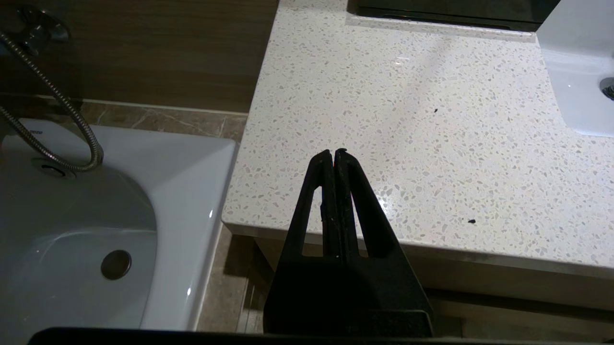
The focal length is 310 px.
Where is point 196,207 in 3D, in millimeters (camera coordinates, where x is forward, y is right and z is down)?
(525, -187, 53)

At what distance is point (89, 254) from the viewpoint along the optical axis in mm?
885

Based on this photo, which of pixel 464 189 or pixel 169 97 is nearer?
pixel 464 189

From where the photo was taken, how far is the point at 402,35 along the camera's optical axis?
370 mm

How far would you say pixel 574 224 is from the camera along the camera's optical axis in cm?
26.2

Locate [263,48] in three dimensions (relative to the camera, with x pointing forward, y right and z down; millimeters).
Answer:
(481, -68, -198)

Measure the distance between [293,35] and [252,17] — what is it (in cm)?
11.2

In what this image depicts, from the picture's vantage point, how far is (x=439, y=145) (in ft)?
0.982

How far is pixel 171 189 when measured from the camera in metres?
0.542

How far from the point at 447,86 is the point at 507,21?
4.97 inches

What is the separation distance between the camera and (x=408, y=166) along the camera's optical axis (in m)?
0.290

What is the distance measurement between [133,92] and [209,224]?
0.320m

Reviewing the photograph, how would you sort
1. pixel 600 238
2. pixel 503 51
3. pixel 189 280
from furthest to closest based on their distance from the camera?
pixel 189 280 > pixel 503 51 > pixel 600 238

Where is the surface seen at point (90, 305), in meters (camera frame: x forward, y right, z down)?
(0.843, -0.591, 0.353)

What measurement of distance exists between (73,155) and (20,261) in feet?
1.524

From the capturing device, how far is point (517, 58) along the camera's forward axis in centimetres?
35.1

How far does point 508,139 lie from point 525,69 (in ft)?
0.340

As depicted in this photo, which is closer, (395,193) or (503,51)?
(395,193)

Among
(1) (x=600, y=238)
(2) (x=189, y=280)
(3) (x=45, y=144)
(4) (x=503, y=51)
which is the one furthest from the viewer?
(3) (x=45, y=144)

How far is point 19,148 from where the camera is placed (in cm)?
59.4

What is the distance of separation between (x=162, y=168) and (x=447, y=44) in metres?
0.488

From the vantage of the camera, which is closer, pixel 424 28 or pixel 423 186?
pixel 423 186

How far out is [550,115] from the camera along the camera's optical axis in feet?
1.028
